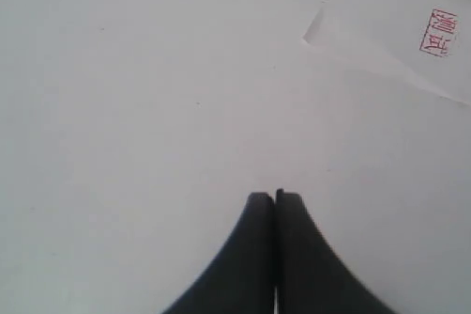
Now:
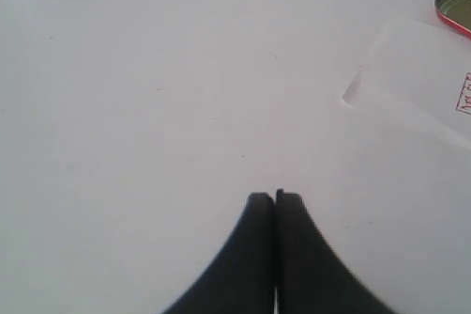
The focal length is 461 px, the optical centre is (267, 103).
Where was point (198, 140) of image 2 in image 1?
[148, 88]
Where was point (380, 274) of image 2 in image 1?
[337, 224]
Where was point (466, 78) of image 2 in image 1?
[432, 15]
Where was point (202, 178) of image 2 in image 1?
[153, 129]
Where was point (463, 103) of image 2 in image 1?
[427, 43]
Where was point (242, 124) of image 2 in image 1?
[196, 69]
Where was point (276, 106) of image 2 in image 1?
[232, 48]
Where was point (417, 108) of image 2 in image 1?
[381, 49]
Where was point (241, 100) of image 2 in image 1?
[194, 41]
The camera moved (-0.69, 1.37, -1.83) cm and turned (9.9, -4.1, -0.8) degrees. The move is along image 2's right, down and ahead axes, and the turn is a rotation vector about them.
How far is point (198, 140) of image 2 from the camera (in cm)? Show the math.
In image 1: (148, 88)
Lens distortion: small
Without the rotation = (148, 88) rotated by (-9.9, 4.1, 0.8) degrees = (181, 166)
Shift in y = 166 - 140 = 26 px
Pixels from centre = 166 - 103 = 63 px
Depth = (focal length * move down - pixels from centre * move ahead) / shift = (461 * 1.37 - 63 * (-1.83)) / 26 = (631.57 - (-115.29)) / 26 = 746.86 / 26 = 28.7 cm
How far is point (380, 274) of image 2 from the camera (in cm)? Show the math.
In image 1: (337, 224)
Lens distortion: small
Without the rotation = (337, 224) rotated by (-9.9, 4.1, 0.8) degrees = (375, 318)
Shift in y = 318 - 274 = 44 px
Pixels from centre = 318 - 103 = 215 px
Depth = (focal length * move down - pixels from centre * move ahead) / shift = (461 * 1.37 - 215 * (-1.83)) / 44 = (631.57 - (-393.45)) / 44 = 1025.02 / 44 = 23.3 cm
